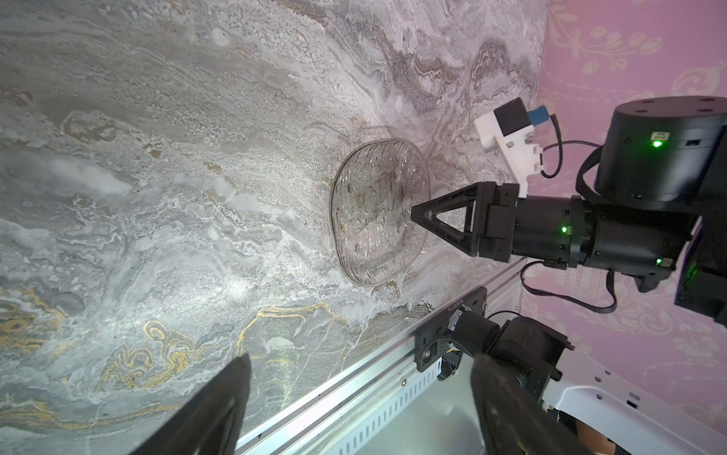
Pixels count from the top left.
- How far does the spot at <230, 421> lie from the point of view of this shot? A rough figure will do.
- 8 cm
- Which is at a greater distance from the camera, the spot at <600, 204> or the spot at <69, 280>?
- the spot at <600, 204>
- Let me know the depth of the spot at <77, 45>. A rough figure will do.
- 14 cm
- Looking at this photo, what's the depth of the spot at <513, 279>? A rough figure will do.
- 59 cm
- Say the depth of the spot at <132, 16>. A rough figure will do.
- 15 cm
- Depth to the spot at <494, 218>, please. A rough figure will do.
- 23 cm
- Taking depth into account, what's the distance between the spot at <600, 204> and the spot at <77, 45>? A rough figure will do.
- 36 cm
